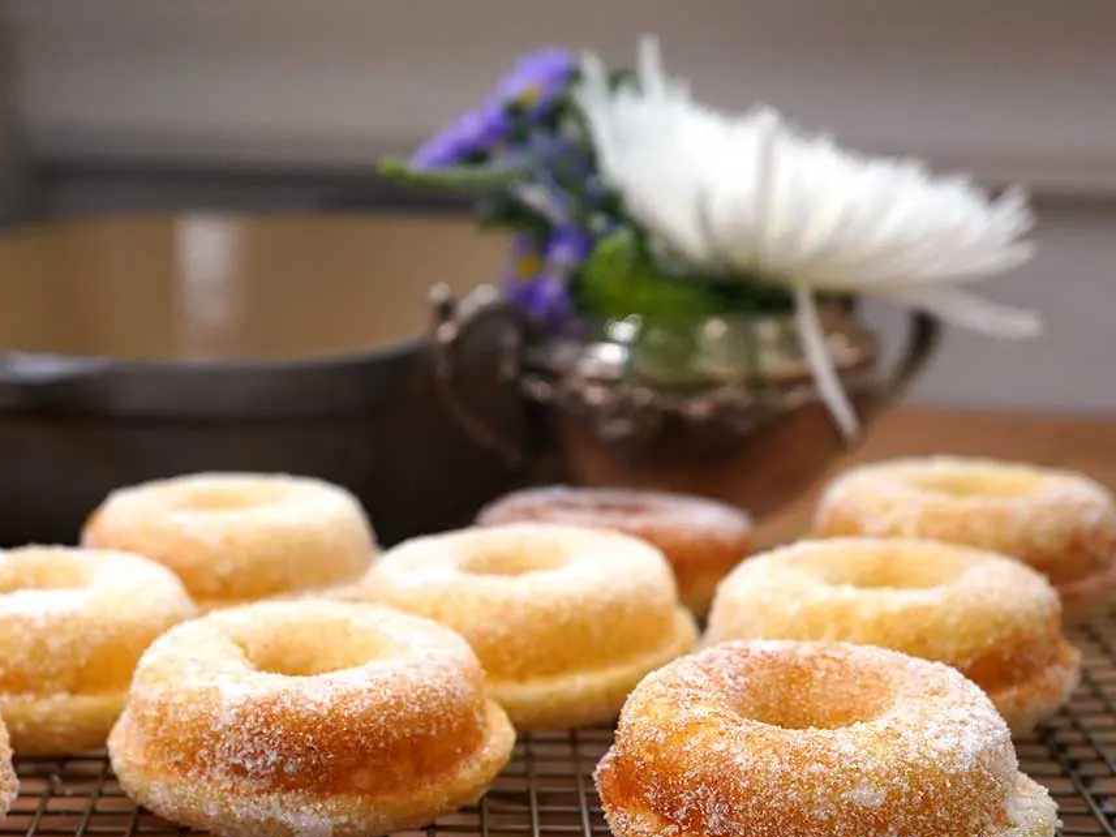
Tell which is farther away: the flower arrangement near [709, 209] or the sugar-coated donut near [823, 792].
The flower arrangement
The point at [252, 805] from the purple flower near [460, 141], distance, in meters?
0.266 meters
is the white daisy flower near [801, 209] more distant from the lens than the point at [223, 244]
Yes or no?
No
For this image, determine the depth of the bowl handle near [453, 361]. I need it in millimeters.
720 millimeters
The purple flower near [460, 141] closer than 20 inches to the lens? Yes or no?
No
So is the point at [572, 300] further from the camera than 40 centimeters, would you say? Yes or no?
Yes
